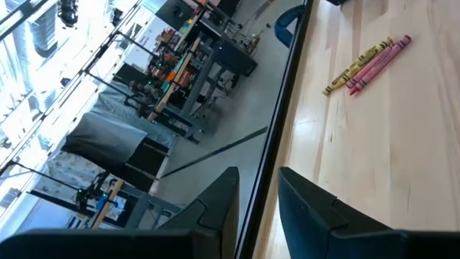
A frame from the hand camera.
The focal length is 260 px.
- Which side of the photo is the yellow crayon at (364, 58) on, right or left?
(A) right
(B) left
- A
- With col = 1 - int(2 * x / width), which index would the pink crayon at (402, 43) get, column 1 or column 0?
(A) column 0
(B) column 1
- A
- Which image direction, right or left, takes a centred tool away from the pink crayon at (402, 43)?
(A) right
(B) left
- B
